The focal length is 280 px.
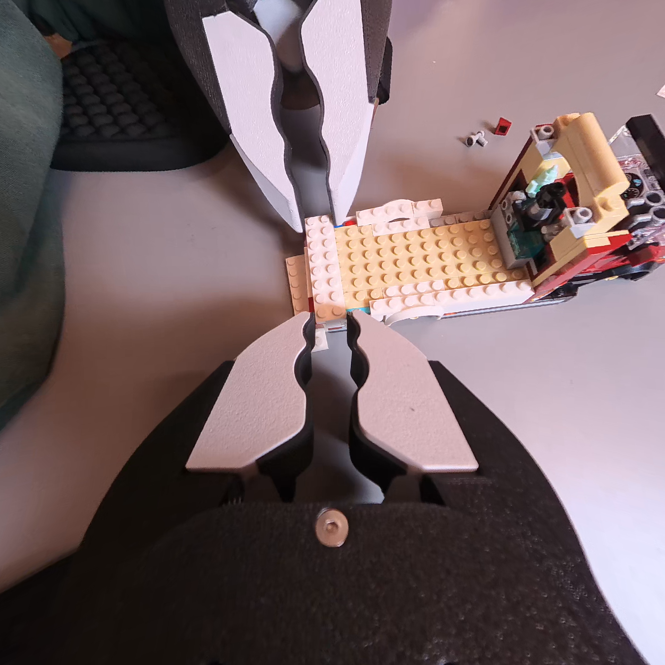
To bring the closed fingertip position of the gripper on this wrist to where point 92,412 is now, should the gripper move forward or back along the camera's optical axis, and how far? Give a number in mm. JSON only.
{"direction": "forward", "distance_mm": 25}

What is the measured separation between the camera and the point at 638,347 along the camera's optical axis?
5.68 inches

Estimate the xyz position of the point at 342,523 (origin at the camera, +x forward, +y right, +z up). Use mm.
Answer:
(51, 2, -35)

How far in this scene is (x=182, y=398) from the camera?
0.542 ft

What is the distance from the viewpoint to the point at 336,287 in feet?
0.498

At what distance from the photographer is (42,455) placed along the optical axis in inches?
6.48

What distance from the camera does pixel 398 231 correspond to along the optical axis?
16.2cm

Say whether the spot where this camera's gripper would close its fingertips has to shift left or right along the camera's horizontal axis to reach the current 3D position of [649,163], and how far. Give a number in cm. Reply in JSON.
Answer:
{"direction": "right", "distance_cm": 13.5}

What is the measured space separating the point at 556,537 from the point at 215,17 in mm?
204

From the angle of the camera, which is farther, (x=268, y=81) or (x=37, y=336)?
(x=37, y=336)

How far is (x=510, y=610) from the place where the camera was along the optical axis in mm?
41

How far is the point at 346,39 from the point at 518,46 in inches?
7.51

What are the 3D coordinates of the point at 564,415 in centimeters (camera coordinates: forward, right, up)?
(13.9, 11.6, -4.2)

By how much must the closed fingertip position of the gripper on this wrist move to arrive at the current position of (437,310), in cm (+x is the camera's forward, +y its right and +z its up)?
(0.1, 5.5, 0.3)

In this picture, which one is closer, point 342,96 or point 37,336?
point 342,96

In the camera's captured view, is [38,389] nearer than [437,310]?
No

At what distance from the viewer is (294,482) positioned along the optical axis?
0.144 m

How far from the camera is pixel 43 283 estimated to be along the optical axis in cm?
19.0

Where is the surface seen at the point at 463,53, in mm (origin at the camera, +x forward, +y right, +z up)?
(218, 102, 218)

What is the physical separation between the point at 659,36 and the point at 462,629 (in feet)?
1.214

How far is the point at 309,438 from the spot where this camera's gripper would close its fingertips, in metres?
0.080

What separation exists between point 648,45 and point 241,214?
1.030 ft

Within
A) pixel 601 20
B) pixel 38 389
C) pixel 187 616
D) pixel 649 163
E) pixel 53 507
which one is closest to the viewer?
pixel 187 616

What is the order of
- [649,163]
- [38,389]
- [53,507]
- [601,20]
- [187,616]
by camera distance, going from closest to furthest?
[187,616] → [649,163] → [53,507] → [38,389] → [601,20]

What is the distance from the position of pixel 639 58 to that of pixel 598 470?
0.282 metres

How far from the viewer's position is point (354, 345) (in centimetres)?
10.3

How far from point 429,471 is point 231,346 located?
13.9cm
